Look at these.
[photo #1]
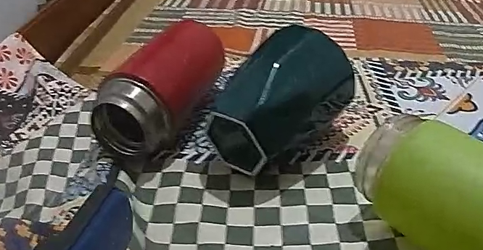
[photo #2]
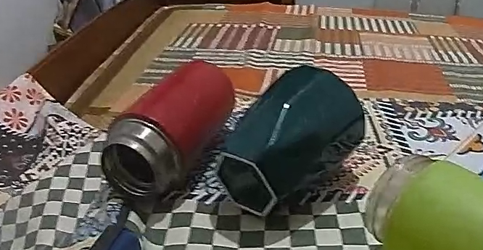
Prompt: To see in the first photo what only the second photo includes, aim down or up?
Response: up

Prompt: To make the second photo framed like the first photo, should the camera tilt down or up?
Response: down

